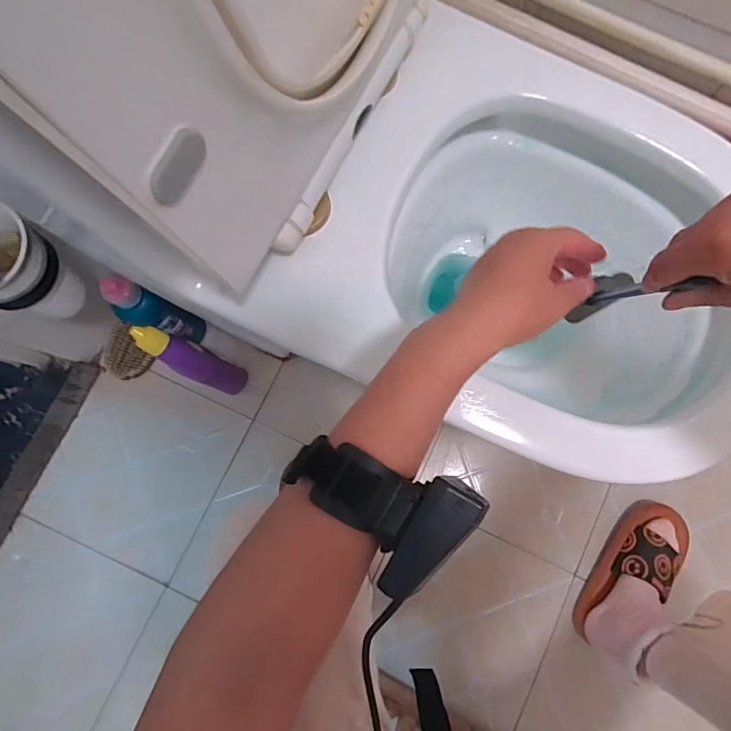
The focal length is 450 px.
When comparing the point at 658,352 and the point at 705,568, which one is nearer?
the point at 658,352

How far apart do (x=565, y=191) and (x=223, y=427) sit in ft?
2.011

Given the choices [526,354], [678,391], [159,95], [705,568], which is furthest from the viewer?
[705,568]

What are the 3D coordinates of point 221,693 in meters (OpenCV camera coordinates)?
(-0.066, 0.152, 0.206)

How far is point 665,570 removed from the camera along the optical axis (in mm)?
638

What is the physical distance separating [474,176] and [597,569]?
63.0 centimetres

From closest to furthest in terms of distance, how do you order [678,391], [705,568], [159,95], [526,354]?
[159,95]
[678,391]
[526,354]
[705,568]

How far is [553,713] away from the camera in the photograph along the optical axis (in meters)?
0.667

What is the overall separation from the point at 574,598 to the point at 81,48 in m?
0.847

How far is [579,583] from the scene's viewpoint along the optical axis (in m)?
0.701

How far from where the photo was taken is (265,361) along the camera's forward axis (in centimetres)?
77.9

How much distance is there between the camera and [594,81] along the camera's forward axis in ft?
1.415

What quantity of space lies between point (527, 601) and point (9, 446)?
2.840 feet

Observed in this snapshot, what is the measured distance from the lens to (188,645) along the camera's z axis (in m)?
0.228

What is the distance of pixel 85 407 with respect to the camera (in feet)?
2.485

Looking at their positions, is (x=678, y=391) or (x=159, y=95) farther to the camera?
(x=678, y=391)

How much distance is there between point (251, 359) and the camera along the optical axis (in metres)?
0.776

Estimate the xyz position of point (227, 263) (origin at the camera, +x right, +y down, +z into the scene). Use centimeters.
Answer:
(-9.1, -6.8, 31.0)

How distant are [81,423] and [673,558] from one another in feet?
3.172

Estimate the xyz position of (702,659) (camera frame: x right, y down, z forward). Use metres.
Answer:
(0.377, 0.329, 0.464)

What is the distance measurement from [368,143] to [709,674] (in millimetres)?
656

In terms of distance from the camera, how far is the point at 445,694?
0.679 meters
